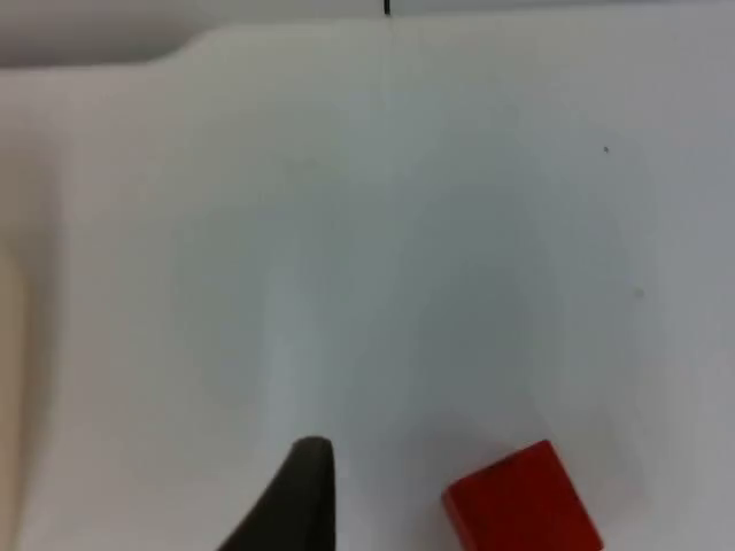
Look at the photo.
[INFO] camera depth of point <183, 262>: 0.403 m.
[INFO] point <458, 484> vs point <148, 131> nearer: Point <458, 484>.
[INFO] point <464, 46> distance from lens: 0.454 m.
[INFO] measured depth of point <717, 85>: 0.433 m.
